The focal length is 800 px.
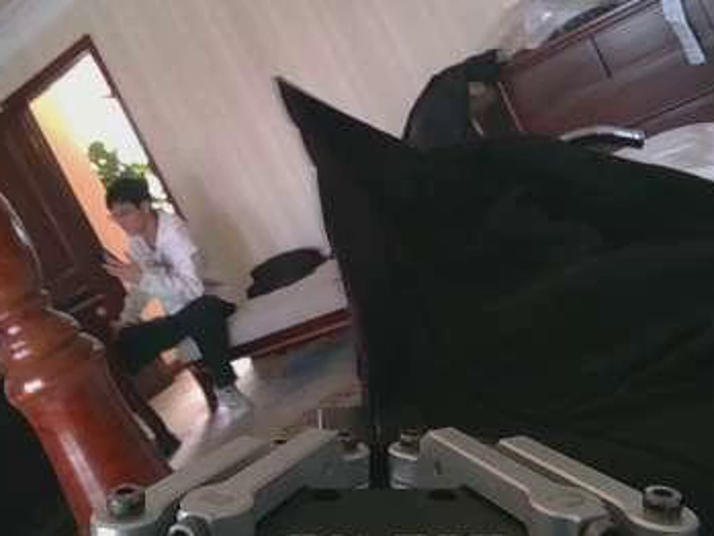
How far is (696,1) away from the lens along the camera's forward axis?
8.588 ft

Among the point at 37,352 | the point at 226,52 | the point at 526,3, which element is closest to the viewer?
the point at 37,352

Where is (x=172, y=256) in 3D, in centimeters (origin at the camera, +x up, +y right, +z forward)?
(5.3, -84.9, 366.8)

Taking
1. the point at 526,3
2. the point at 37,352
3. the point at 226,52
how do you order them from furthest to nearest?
1. the point at 226,52
2. the point at 526,3
3. the point at 37,352

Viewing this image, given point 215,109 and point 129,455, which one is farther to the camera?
point 215,109

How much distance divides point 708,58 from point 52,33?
3.538 metres

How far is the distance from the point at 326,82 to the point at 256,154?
1.921ft

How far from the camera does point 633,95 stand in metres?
2.816

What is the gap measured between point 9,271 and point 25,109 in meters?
4.635

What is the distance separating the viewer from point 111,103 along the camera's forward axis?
4532 mm

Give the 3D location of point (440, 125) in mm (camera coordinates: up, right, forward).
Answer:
(497, 290, 2799)

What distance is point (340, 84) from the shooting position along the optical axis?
3.828 meters

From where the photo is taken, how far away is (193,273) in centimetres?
369.7

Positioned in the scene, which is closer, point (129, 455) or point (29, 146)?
point (129, 455)

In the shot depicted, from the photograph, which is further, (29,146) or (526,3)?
(29,146)

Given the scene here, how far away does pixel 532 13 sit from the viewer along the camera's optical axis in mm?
2914

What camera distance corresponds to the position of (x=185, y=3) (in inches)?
159.84

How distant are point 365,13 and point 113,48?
61.59 inches

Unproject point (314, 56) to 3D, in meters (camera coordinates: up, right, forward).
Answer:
(1.024, -0.210, 3.838)

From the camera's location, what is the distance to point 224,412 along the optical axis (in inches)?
145.80

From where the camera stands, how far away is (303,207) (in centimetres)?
414.8

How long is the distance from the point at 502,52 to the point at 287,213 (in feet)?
5.277

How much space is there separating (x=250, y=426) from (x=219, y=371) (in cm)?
50.0
